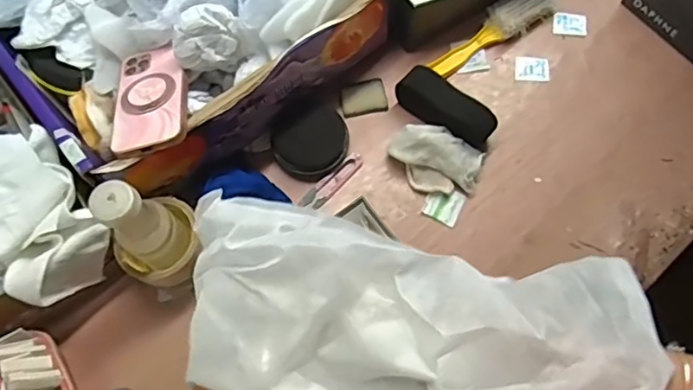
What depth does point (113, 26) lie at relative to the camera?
635 millimetres

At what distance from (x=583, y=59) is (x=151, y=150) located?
552 mm

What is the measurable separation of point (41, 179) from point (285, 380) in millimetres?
354

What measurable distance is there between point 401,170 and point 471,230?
4.37 inches

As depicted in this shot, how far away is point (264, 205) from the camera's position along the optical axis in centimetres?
40.7

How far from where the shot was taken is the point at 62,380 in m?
0.589

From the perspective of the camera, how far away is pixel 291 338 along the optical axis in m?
0.363

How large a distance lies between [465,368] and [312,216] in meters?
0.148

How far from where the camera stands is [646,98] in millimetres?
716

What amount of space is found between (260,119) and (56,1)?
24.2 cm

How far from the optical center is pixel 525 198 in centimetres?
69.3

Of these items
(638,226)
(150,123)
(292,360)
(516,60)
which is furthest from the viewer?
(516,60)

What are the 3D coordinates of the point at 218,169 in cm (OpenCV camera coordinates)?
(-15.8, -3.2, 72.4)

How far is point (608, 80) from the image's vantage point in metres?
0.728

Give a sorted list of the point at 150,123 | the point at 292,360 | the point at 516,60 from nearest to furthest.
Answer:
the point at 292,360, the point at 150,123, the point at 516,60

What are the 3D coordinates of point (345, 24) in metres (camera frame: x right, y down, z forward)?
(0.000, -0.191, 0.641)

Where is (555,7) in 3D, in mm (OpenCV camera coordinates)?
(293, -262, 782)

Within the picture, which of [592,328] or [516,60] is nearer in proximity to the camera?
[592,328]

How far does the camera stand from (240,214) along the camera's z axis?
1.269 ft

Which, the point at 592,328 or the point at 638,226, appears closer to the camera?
the point at 592,328

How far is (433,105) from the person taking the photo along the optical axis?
690 millimetres

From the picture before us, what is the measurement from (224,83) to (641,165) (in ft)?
1.689

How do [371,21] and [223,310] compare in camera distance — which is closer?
[223,310]
